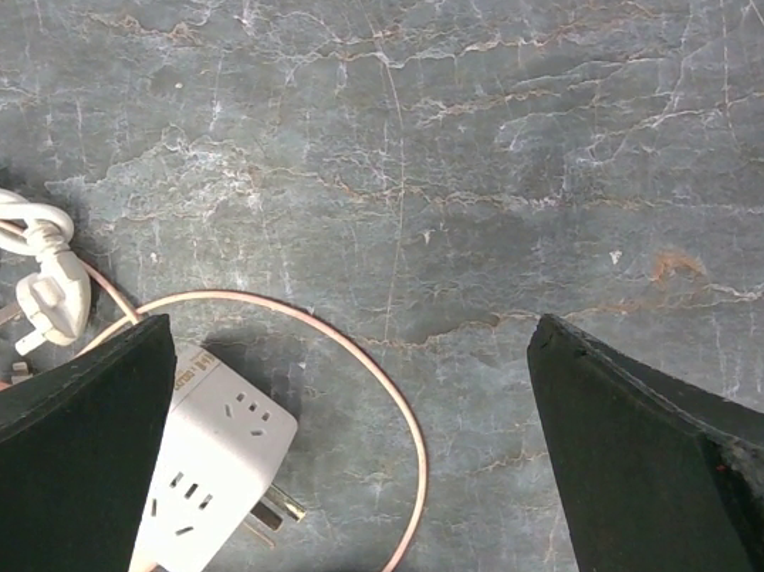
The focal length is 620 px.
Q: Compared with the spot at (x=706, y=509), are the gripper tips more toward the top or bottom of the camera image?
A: top
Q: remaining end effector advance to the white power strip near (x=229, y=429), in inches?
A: 0.3
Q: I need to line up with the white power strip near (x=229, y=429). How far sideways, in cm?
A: 4.4 to the left
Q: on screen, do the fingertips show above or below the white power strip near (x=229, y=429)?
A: above
